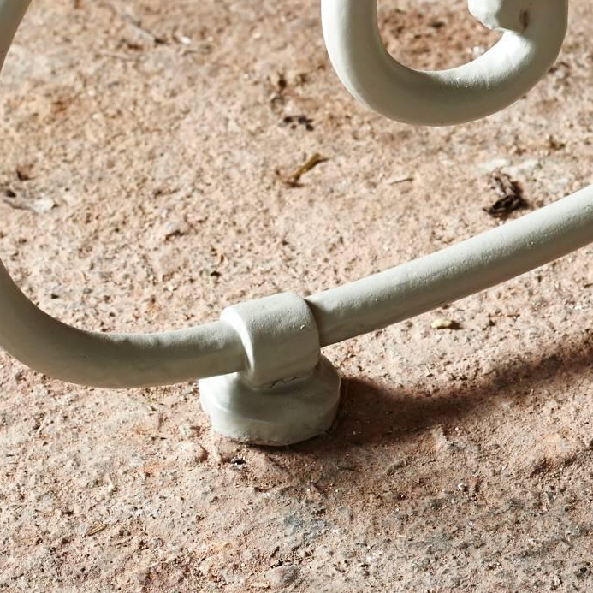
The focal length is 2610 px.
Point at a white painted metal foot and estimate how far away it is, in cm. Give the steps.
Pixel: (274, 376)
Edge pixels: (265, 444), (284, 292)
Size in the image = sqrt((284 - 265)^2 + (444 - 292)^2) = 153 px
Real size ≈ 3.7 cm
Distance from the camera = focal length * real size / size in the image = 2610 * 3.7 / 153 = 63.1 cm
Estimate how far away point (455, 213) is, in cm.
71.3
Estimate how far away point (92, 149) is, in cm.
73.8
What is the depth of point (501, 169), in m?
0.731
